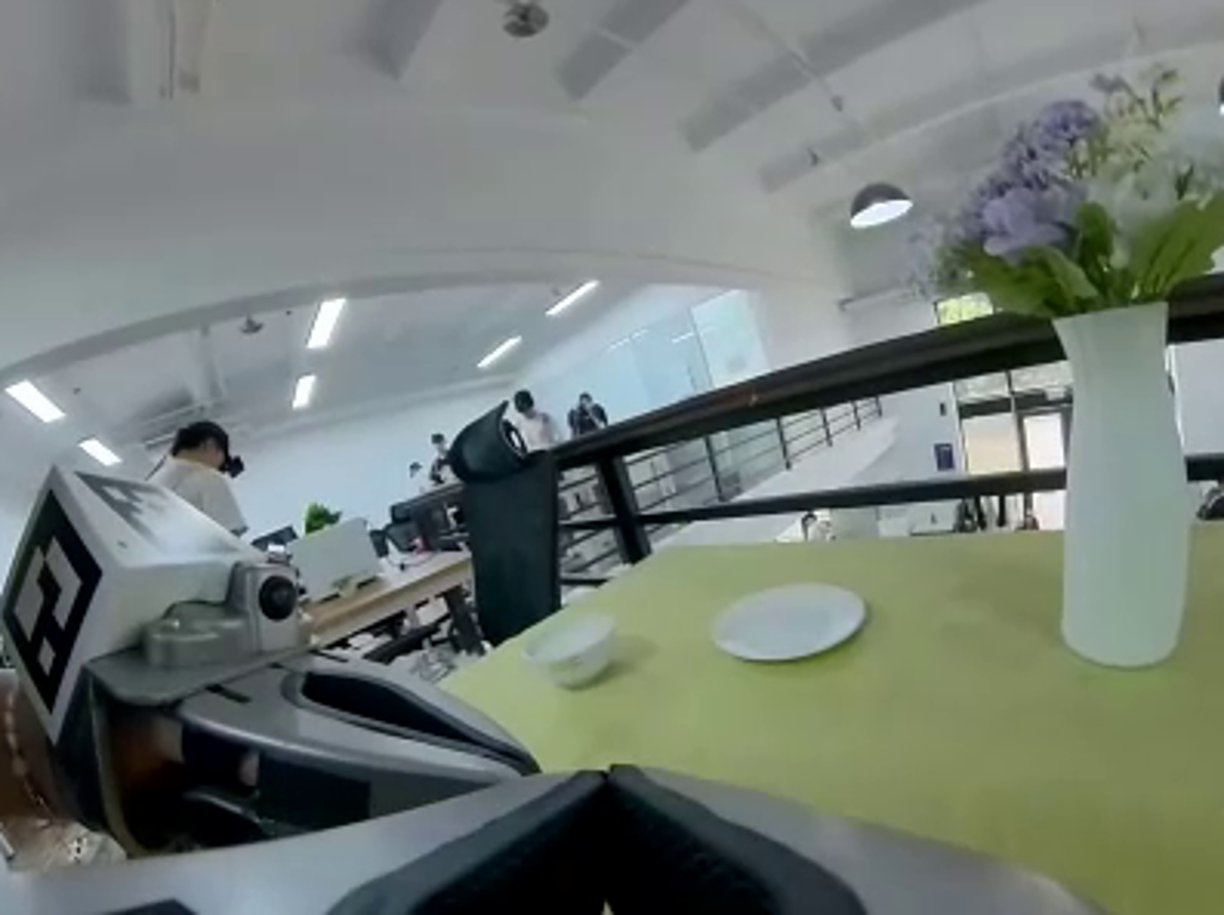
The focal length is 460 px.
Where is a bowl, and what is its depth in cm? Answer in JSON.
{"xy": [568, 648], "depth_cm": 45.9}
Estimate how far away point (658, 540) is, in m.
1.18
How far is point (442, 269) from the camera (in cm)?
226.5
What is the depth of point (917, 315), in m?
4.54
